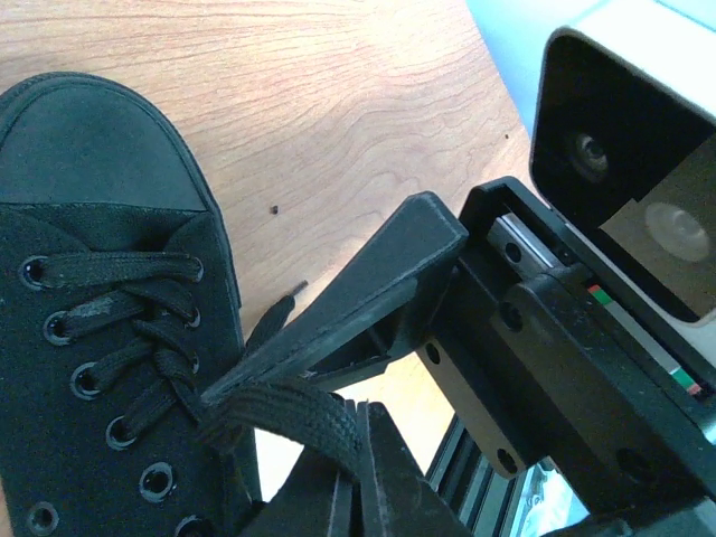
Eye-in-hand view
(1) Quick sanity check: the spot at x=265, y=257 more than 30 centimeters out from the camera?
1. Yes
2. No
Solution: 2.
(2) Measure the spot at x=539, y=281 to the spot at x=675, y=314, straight line.
1. 0.6 centimeters
2. 2.9 centimeters
3. 1.4 centimeters
Solution: 2.
(3) Estimate the distance between the camera and the spot at x=72, y=147.
1. 19.6 centimeters
2. 12.8 centimeters
Solution: 2.
(4) Find the distance between the spot at x=262, y=288 and the camera.
1. 70.4 centimeters
2. 21.9 centimeters
3. 39.3 centimeters
Solution: 2.
(5) please estimate depth for the spot at x=539, y=281
1. 5.4 centimeters
2. 10.2 centimeters
Solution: 2.
(6) What distance separates the spot at x=244, y=218 from the camera?
1. 10.4 centimeters
2. 22.1 centimeters
3. 4.9 centimeters
Solution: 2.
(7) The spot at x=675, y=314 is how far from the camera?
1. 14.3 centimeters
2. 7.6 centimeters
Solution: 2.
(8) How far back from the lens is the spot at x=425, y=85?
1. 372.2 centimeters
2. 175.8 centimeters
3. 39.2 centimeters
4. 83.0 centimeters
Solution: 3.
